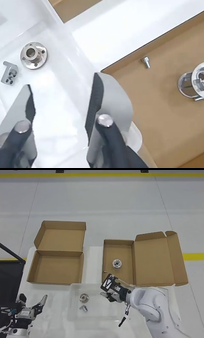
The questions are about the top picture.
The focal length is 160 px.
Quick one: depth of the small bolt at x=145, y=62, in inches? Roughly 12.6in
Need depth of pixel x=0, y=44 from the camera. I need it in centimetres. Roughly 30.1cm
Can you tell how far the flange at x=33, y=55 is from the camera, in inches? Roughly 11.8in
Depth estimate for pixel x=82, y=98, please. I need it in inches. Roughly 12.1in
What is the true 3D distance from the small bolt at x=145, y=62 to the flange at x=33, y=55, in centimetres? Roughly 22.0cm
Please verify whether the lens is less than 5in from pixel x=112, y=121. Yes
